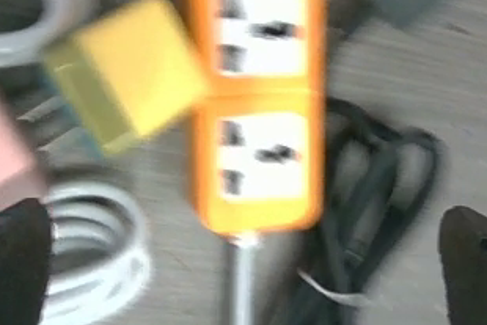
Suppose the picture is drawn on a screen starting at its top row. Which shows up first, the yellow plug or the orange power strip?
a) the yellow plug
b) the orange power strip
b) the orange power strip
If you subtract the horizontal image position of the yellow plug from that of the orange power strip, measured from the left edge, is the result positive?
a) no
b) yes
b) yes
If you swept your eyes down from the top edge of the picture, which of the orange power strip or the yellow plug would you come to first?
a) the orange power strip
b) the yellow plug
a) the orange power strip
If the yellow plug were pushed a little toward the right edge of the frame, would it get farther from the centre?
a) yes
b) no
b) no
